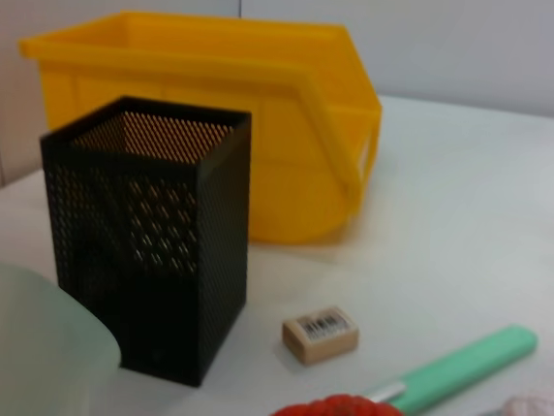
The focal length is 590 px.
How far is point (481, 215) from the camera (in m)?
0.425
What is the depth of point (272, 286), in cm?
34.1
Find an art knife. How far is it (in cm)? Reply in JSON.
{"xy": [462, 373], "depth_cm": 26.5}
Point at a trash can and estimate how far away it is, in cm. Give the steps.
Position in the image: (225, 115)
Edge pixels: (139, 371), (147, 99)
Apparent size = √((147 - 139)² + (371 - 99)²) = 272 px
Actual size ≈ 13.2 cm
Depth = focal length · actual size / apparent size = 590 · 13.2 / 272 = 28.6 cm
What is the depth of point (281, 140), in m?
0.344
